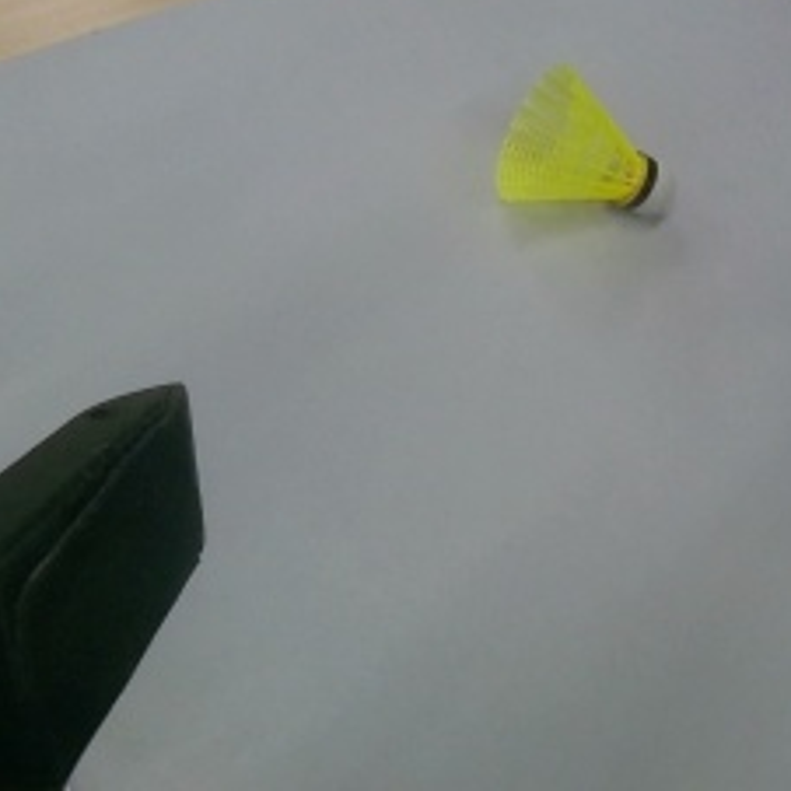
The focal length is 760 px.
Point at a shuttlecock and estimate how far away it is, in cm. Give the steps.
Location: (572, 145)
Endpoints: (580, 204), (592, 93)
Size in the image = √((592 − 580)² + (204 − 93)²) = 112 px
Actual size ≈ 4.9 cm
Depth = focal length × actual size / size in the image = 760 × 4.9 / 112 = 33.3 cm
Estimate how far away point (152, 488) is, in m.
0.084
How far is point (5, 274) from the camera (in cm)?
29.2
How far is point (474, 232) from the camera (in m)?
0.350
